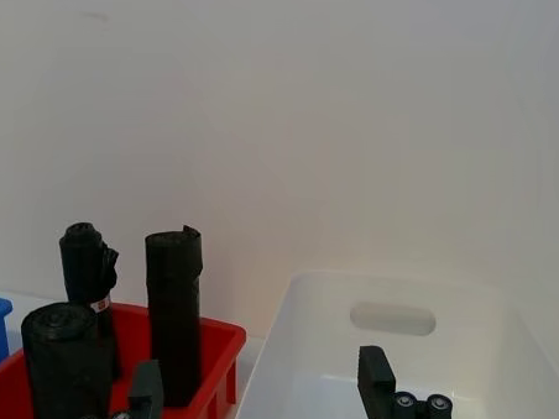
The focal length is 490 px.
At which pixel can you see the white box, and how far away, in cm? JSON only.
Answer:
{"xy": [400, 326], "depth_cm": 48.4}

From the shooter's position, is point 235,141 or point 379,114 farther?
point 235,141

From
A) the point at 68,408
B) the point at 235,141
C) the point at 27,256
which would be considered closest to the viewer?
the point at 68,408

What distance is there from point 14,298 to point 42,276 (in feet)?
0.184

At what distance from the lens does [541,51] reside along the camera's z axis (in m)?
0.425

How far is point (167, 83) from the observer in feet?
1.662

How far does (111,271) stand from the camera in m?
0.435

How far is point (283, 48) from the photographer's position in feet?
1.545

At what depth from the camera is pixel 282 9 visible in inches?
18.12

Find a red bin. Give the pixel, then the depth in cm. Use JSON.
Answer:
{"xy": [215, 347], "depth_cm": 45.5}

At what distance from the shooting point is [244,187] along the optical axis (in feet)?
1.711

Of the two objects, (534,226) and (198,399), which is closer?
(198,399)

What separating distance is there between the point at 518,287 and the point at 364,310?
15.2 centimetres

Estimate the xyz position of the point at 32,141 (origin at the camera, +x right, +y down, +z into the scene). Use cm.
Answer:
(-29.6, -8.2, 56.5)

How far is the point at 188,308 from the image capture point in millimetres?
418

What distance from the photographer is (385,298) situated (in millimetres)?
478

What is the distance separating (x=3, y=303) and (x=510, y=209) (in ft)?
1.661

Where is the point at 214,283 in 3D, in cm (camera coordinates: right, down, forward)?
(-7.6, 8.7, 56.7)

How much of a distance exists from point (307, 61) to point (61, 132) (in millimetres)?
298
